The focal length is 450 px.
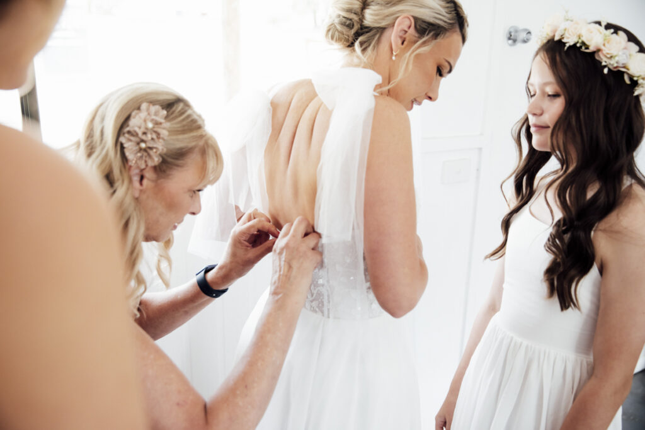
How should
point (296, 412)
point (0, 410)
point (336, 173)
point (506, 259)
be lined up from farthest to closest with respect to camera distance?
point (506, 259), point (296, 412), point (336, 173), point (0, 410)

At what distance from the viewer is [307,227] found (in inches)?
38.5

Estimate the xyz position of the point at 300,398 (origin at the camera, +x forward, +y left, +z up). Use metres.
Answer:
(1.07, 0.05, -0.43)

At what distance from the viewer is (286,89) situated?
1065 millimetres

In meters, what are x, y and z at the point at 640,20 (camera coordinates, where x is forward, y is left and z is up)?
(2.53, -1.77, 1.08)

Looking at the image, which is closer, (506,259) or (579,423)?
(579,423)

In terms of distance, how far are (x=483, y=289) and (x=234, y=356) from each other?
1.28 m

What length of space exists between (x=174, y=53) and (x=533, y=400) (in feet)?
4.73

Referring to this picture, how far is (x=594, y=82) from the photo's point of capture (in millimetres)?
1079

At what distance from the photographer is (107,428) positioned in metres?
0.29

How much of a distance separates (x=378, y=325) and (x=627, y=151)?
0.72 metres

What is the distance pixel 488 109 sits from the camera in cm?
202

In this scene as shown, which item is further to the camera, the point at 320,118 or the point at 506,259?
the point at 506,259

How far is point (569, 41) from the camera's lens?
3.54 feet

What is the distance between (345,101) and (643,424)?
7.97ft

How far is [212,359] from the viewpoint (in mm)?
1778

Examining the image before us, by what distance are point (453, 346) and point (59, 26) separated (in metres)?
2.10

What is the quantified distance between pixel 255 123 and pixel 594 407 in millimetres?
992

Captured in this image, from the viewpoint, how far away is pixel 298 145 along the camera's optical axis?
38.6 inches

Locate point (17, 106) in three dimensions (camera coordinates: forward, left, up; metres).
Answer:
(1.23, 0.83, 0.29)

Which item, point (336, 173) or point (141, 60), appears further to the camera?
point (141, 60)

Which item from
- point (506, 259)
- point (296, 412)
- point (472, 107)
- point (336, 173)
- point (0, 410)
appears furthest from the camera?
point (472, 107)

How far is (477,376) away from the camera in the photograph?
4.17ft
